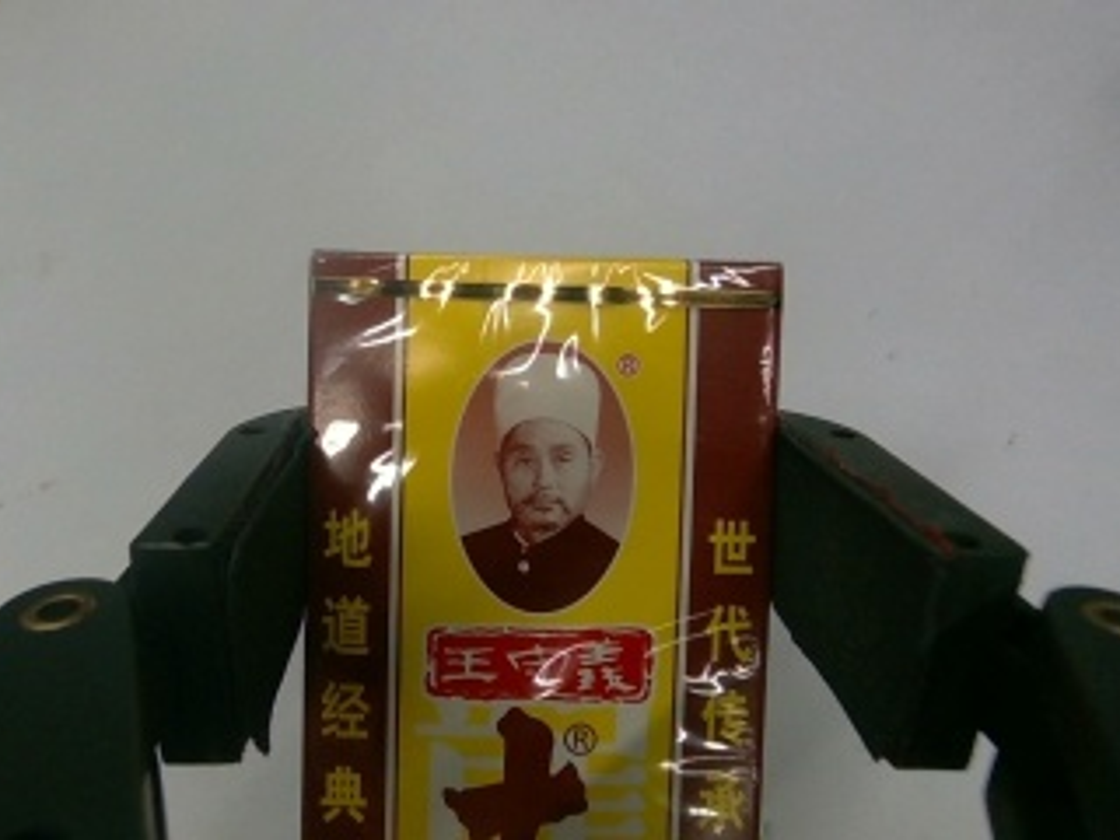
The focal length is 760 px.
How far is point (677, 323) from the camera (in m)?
0.090
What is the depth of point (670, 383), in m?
0.090
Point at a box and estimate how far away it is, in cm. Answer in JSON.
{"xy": [540, 397], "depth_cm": 9.0}
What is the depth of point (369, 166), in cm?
20.6
